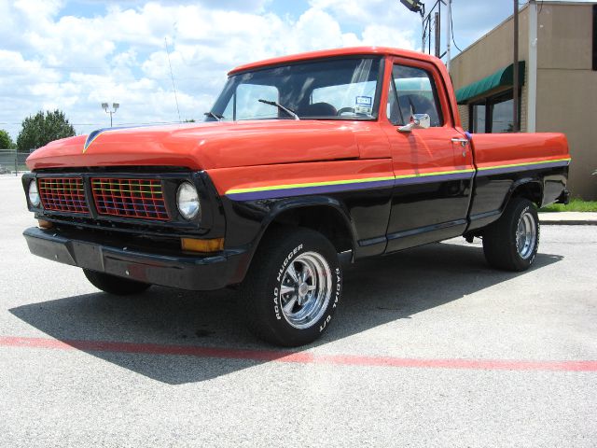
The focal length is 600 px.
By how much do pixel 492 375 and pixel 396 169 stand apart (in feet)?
5.62

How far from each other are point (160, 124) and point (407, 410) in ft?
8.37

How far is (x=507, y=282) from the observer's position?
237 inches

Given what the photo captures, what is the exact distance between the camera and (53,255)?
4246 mm

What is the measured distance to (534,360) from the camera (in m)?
3.81

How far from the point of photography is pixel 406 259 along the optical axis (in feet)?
23.7

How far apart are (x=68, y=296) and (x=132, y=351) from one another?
5.82 ft

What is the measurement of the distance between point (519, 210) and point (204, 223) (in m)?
4.09

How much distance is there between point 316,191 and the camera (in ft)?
12.9

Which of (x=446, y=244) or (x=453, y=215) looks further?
(x=446, y=244)

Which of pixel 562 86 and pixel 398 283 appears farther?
pixel 562 86

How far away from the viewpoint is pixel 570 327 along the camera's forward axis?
452 centimetres

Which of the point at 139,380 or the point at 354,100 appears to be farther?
the point at 354,100

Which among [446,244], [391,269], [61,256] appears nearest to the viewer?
[61,256]

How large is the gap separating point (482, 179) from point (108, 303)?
353 centimetres

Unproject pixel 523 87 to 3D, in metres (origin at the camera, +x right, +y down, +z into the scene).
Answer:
(5.18, -3.14, 13.88)

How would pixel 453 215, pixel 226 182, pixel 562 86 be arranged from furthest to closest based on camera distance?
pixel 562 86 > pixel 453 215 > pixel 226 182

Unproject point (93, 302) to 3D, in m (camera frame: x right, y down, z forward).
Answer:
(-1.75, 0.67, 5.14)

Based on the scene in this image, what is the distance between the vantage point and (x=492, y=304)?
5.14 metres

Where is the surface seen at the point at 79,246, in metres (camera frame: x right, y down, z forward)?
(-1.45, 0.15, 3.99)

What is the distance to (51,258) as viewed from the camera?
4.29 metres

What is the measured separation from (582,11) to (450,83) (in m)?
9.93

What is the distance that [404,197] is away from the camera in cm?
470
